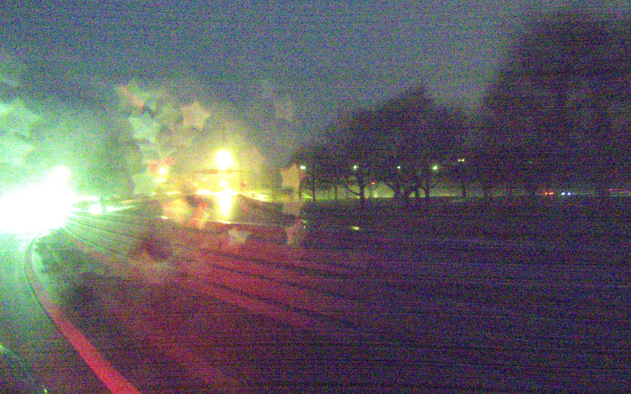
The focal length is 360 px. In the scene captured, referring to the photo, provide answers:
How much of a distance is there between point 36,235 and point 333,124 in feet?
107

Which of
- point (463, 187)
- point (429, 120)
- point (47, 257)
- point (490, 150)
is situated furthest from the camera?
point (463, 187)

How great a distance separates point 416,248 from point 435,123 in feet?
71.3

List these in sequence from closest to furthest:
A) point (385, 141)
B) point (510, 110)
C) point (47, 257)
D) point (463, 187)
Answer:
point (47, 257)
point (510, 110)
point (385, 141)
point (463, 187)

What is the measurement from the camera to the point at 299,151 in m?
79.6

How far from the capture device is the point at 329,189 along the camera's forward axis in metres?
43.6

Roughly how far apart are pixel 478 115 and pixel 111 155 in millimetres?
70506

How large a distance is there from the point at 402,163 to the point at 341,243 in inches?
935

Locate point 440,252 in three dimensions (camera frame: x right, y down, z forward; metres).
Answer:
(3.21, 1.40, 9.27)

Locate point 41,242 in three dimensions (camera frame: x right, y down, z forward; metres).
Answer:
(-10.36, 1.66, 13.45)

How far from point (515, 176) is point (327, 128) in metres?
28.7

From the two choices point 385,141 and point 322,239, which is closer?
point 322,239

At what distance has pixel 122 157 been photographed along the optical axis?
70.0 m

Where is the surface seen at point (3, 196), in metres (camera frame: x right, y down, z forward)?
(-33.34, -0.01, 37.87)

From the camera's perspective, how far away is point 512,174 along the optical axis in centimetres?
1790

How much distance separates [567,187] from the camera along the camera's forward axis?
19340mm

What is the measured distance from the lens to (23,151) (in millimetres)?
3165

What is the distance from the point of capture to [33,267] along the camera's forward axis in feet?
27.2

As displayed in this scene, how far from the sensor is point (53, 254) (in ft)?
32.7

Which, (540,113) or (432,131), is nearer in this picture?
(540,113)

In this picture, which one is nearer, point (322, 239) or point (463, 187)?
point (322, 239)

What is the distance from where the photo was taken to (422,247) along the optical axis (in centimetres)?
1020

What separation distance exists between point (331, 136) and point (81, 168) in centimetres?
5412
